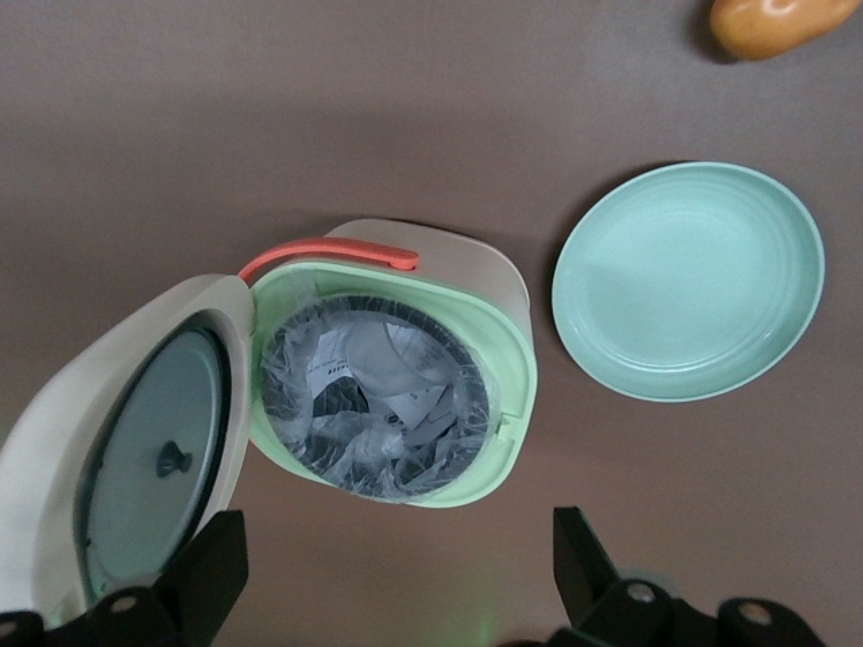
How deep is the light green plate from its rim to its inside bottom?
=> 0.019 m
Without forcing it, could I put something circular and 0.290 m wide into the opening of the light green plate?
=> No
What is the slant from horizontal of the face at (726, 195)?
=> 14°
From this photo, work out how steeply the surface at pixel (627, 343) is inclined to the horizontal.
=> 7°
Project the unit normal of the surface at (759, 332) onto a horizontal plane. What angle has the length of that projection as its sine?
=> 25°
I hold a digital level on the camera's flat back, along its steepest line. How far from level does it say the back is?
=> 26°
